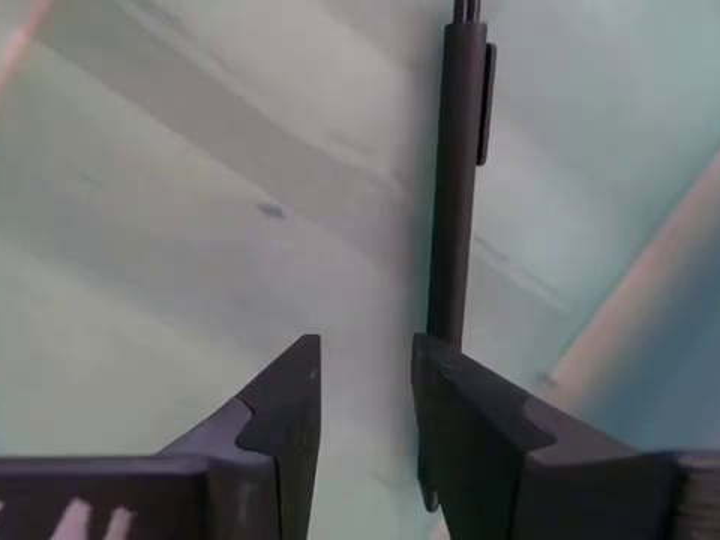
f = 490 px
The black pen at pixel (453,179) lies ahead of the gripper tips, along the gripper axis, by 0.03 metres.
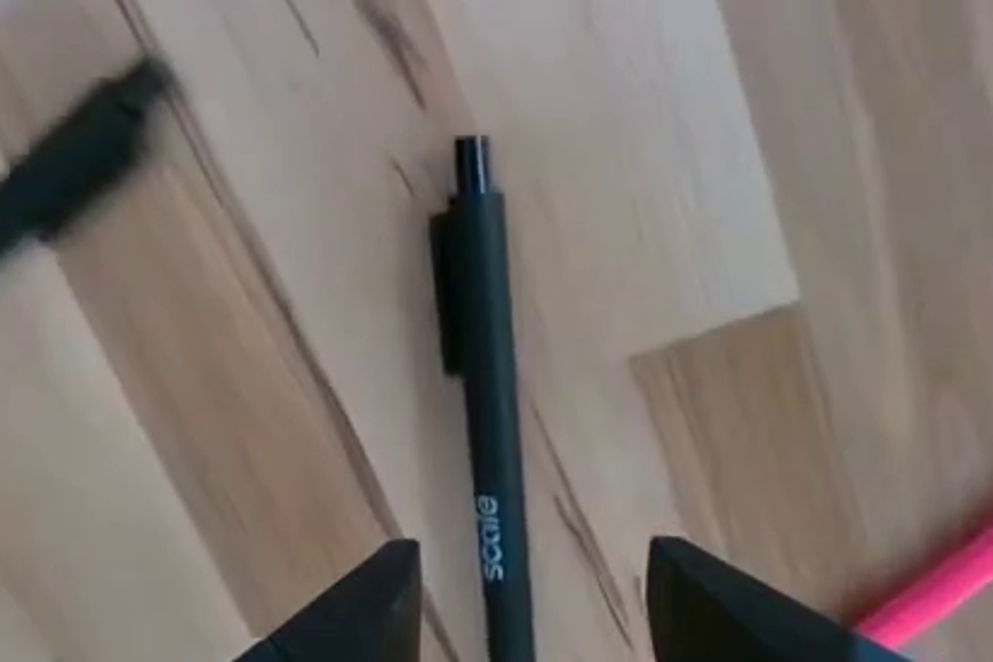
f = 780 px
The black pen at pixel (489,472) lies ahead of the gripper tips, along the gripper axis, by 0.04 metres.
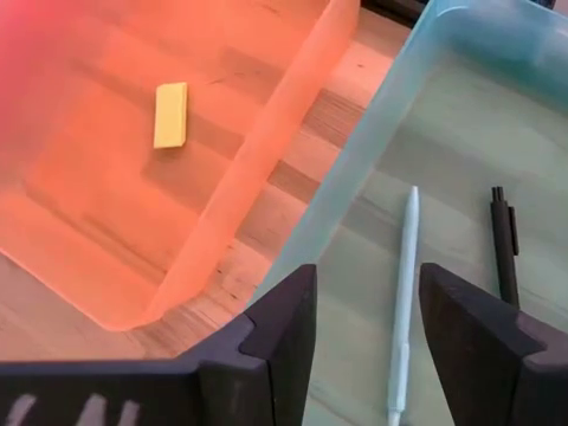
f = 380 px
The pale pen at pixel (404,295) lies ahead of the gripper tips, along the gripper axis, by 0.11 metres.
